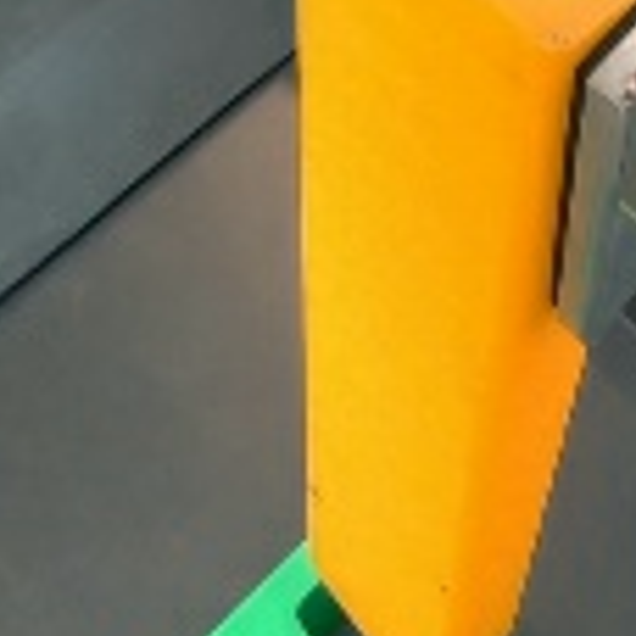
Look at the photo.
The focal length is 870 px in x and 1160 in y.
The surface at (354, 270) or the surface at (125, 136): which one is farther away from the camera? Format: JSON
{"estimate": "surface at (125, 136)"}
The surface at (365, 131) or the surface at (114, 504): which one is farther away from the camera? Format: JSON
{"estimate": "surface at (114, 504)"}
The bar located at (426, 298) or the surface at (410, 493): which one is farther away from the camera? Format: JSON
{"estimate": "surface at (410, 493)"}
